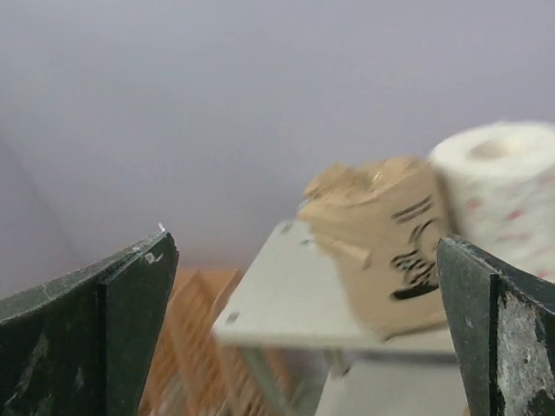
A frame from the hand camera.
If the gripper visits the white roll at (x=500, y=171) and then comes home, is the homeward part of the trip rightward as seen from the wrist camera? Return JSON. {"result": "no"}
If a marble started at the white roll and rolled straight toward the right edge of the photo, would it cross the photo's centre line? Return JSON. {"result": "no"}
